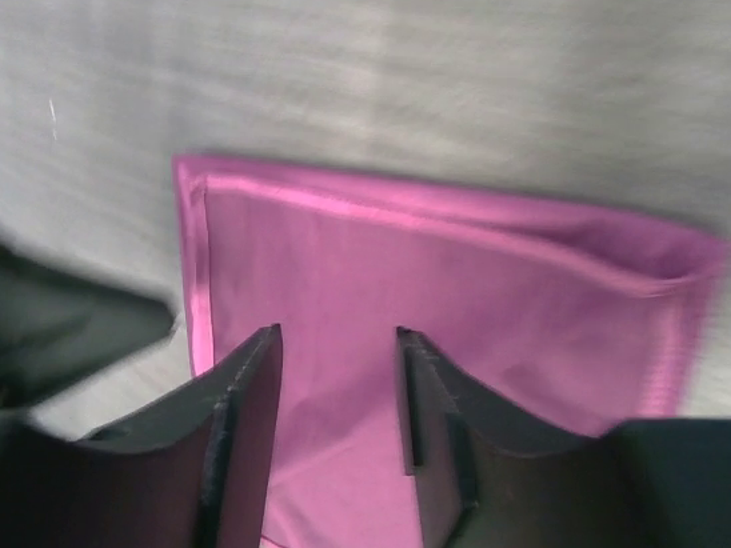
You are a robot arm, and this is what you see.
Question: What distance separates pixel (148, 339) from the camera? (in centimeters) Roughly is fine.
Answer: 23 cm

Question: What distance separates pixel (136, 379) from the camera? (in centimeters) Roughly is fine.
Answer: 38 cm

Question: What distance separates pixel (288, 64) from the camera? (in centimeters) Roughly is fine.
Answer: 23 cm

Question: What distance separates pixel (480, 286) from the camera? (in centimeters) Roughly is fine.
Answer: 21 cm

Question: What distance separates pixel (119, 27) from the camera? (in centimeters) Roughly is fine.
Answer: 29 cm

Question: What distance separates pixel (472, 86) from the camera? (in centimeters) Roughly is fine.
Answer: 19 cm

